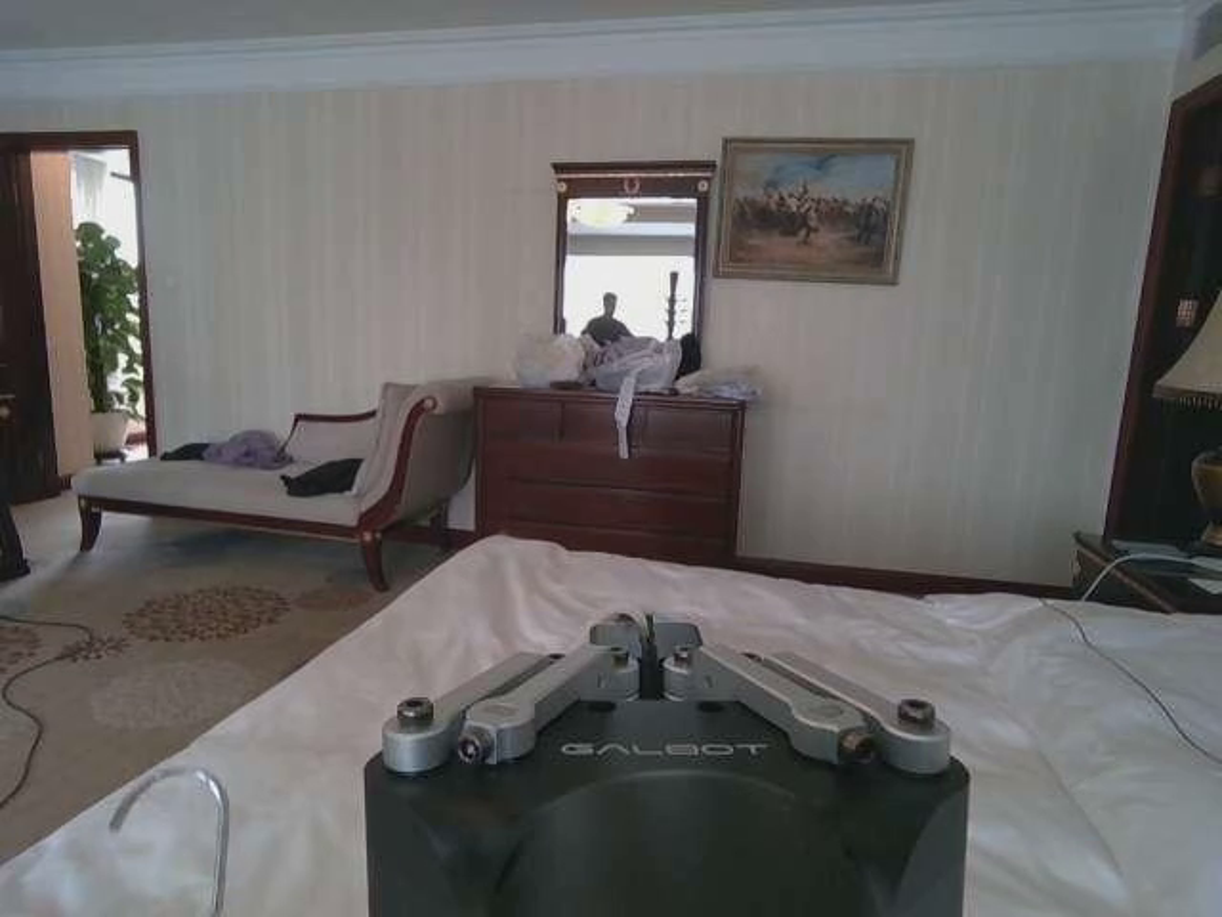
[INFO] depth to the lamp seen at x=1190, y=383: 1975mm
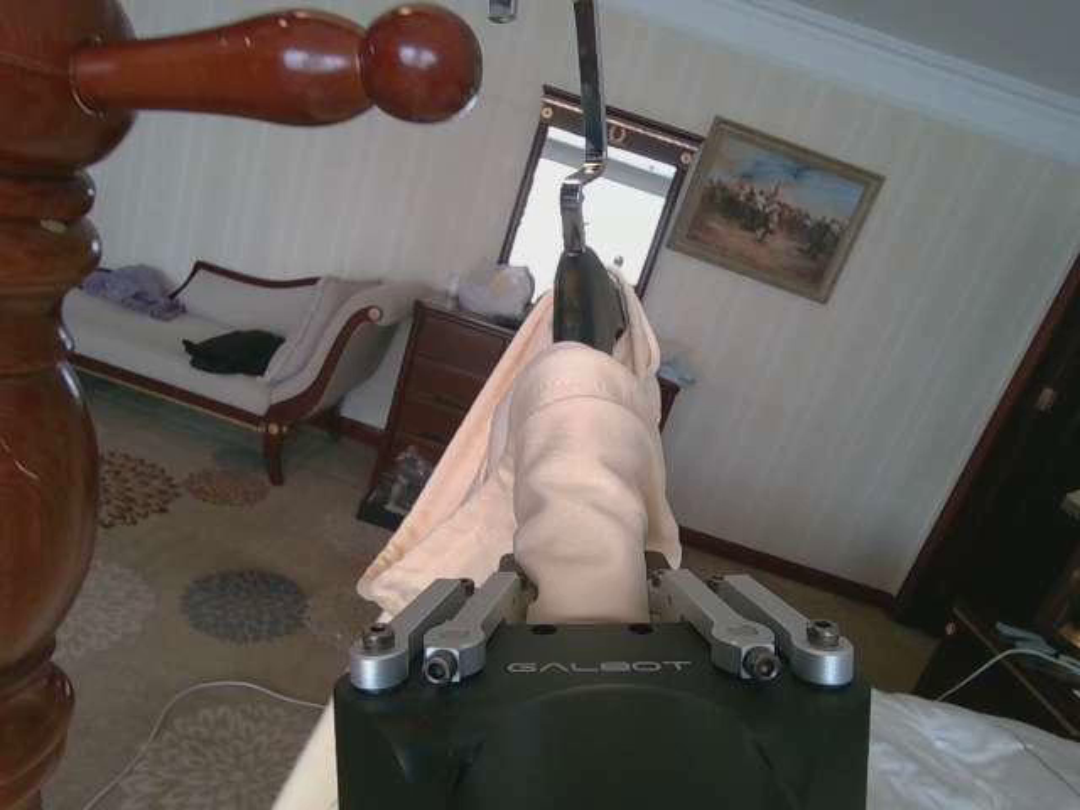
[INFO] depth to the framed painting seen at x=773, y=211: 3085mm
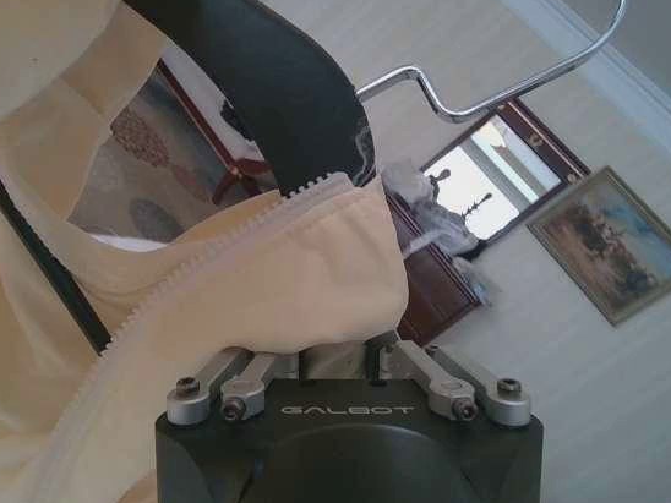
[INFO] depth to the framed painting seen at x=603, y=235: 3015mm
